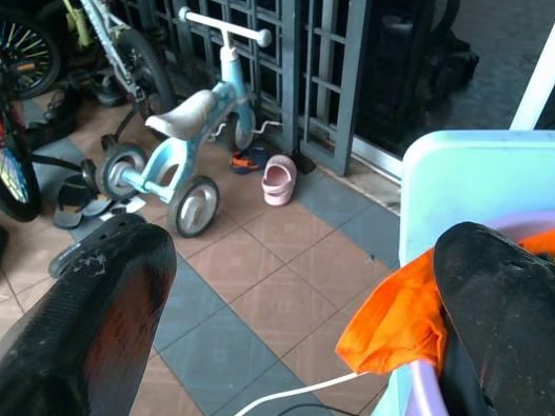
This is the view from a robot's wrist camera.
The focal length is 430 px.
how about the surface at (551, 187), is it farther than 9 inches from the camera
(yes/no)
yes
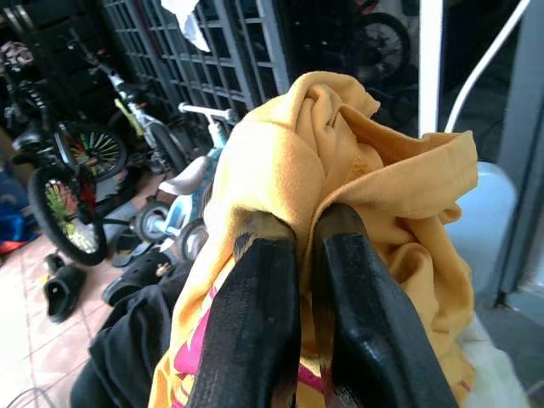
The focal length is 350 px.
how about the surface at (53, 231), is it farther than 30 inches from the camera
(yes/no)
yes
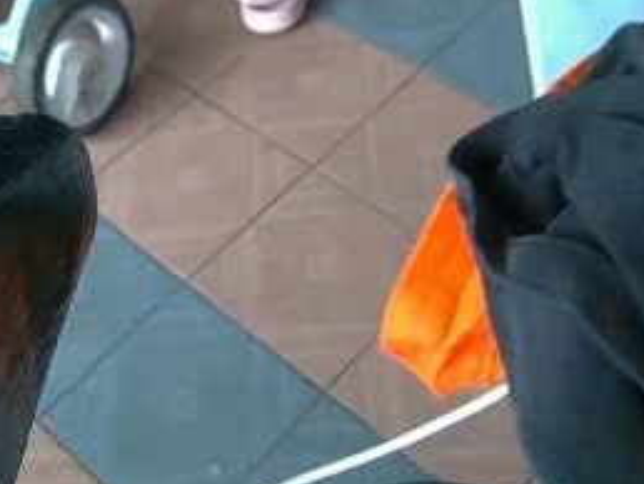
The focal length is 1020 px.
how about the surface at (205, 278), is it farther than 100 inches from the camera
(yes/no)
no
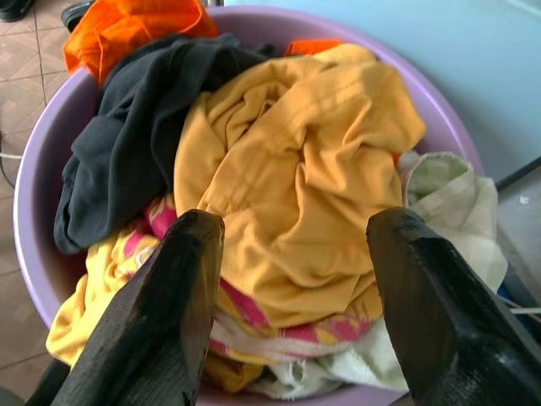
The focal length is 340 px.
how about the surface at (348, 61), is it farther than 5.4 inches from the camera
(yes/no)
yes
